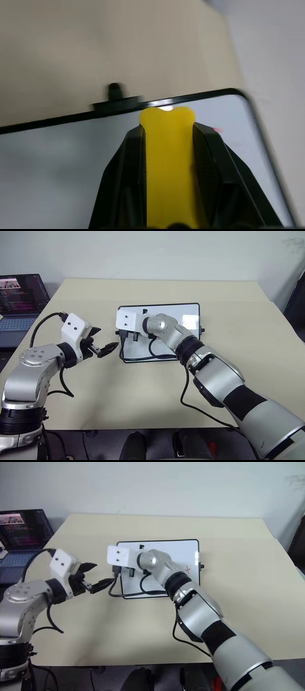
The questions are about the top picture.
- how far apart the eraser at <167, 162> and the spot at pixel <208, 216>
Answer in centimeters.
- 2.7 centimeters.
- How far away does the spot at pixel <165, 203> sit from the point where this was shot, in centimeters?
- 7.8 centimeters.
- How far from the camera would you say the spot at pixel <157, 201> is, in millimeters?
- 79 millimeters.
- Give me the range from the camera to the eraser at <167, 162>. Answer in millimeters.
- 88 millimeters.
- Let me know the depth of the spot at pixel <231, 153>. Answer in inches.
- 2.9 inches.
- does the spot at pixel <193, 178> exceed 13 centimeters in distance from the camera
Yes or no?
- No.
